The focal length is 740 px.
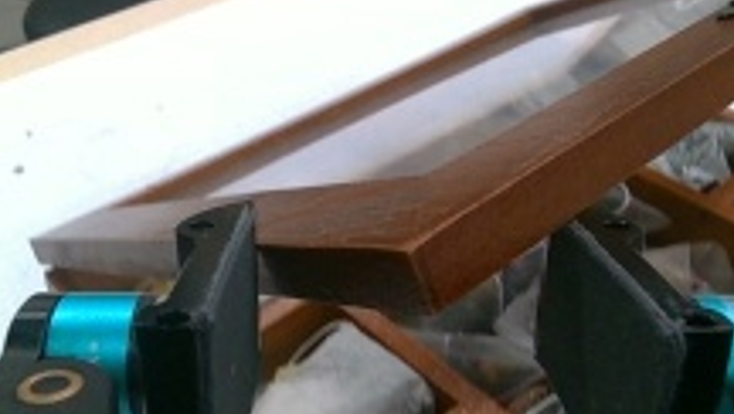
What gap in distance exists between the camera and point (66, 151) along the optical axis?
0.38 meters

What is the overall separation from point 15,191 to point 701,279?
30.5 centimetres

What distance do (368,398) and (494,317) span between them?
5.4 centimetres

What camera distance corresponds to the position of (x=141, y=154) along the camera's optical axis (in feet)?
1.25

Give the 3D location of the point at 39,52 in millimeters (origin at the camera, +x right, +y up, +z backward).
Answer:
(-227, 107, -507)

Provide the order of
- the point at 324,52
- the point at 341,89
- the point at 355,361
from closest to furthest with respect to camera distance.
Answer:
the point at 355,361, the point at 341,89, the point at 324,52

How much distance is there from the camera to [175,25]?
496 millimetres

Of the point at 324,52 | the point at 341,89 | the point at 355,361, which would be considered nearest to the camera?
the point at 355,361

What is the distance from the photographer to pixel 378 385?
0.20 meters

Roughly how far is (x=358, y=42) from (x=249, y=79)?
0.265 feet

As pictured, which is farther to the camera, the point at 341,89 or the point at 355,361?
the point at 341,89

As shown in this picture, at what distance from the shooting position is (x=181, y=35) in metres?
0.48

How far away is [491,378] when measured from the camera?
210 millimetres

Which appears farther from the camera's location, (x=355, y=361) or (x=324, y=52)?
(x=324, y=52)

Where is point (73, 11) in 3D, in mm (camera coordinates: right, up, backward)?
(-424, 281, -1063)

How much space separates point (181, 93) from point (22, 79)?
0.10 metres

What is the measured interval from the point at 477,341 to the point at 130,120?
0.27 metres

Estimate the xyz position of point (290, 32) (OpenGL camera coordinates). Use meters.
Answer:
(-0.051, 0.114, -0.491)

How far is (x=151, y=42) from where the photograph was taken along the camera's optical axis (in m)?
0.48

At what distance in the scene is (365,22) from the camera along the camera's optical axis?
503mm

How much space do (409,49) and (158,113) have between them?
0.16 meters

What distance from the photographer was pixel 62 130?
0.40 meters
